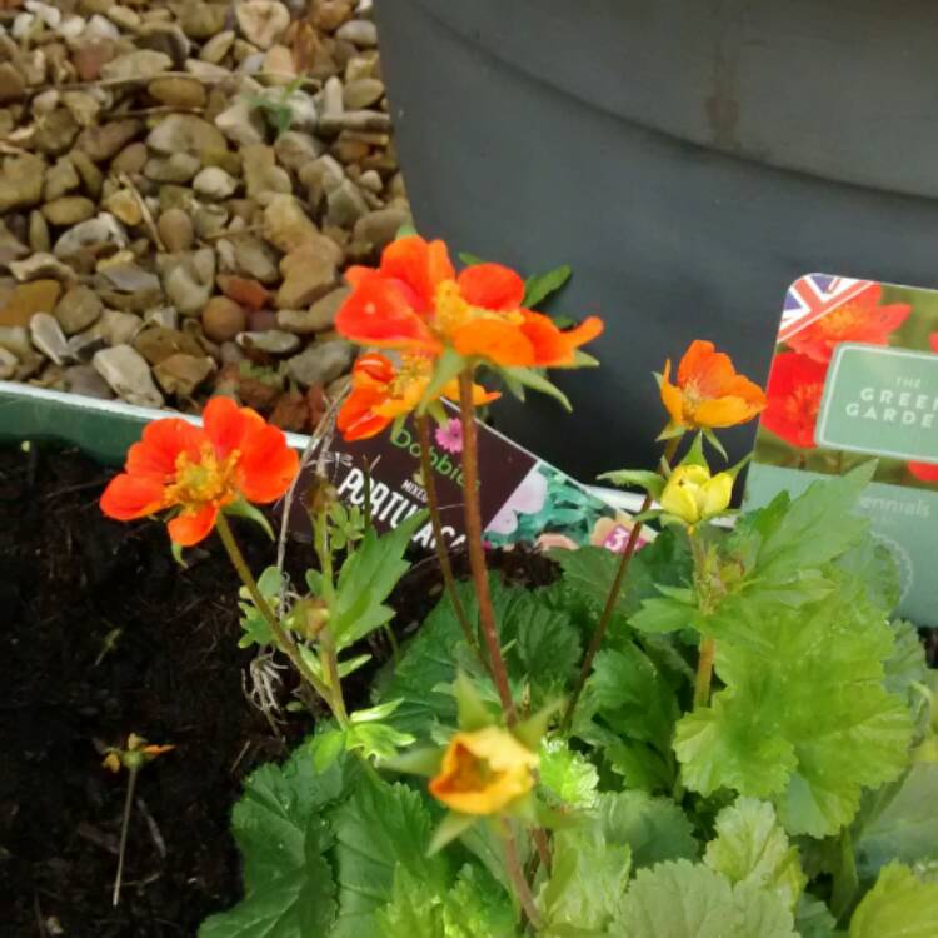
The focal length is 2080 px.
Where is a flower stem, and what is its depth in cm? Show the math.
Pixel: (477, 545)
Endpoints: (459, 375), (509, 726)
Apparent size = √((509 - 459)² + (726 - 375)²) = 355 px
Actual size ≈ 5.5 cm
Distance from the camera = focal length × actual size / apparent size = 2080 × 5.5 / 355 = 32.2 cm
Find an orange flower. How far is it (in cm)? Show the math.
Pixel: (453, 310)
Endpoints: (348, 280), (593, 338)
Apparent size = √((593 - 348)² + (338 - 280)²) = 252 px
Actual size ≈ 3.8 cm
Distance from the camera = focal length × actual size / apparent size = 2080 × 3.8 / 252 = 31.4 cm
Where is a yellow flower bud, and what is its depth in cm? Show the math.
Pixel: (484, 772)
Endpoints: (430, 793), (534, 753)
Apparent size = √((534 - 430)² + (793 - 753)²) = 111 px
Actual size ≈ 1.6 cm
Distance from the camera = focal length × actual size / apparent size = 2080 × 1.6 / 111 = 30.0 cm
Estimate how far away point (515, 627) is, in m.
0.468
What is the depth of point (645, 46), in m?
0.449
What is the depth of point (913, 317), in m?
0.473
